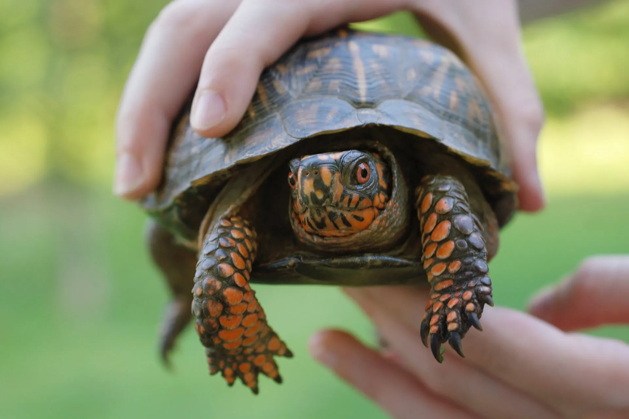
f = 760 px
In camera coordinates, the turtle shell has a depth of 21 cm.
